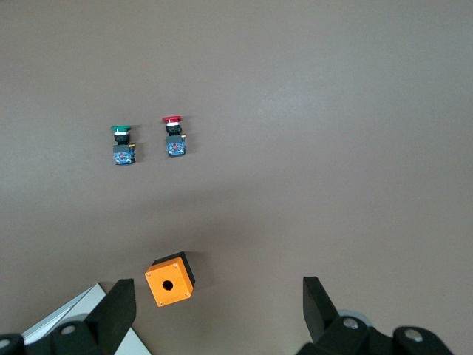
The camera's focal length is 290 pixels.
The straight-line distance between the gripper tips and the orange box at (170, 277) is 44.8 centimeters.
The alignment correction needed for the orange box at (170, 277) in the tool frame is 12.2 centimeters to the left and 18.5 centimeters down.
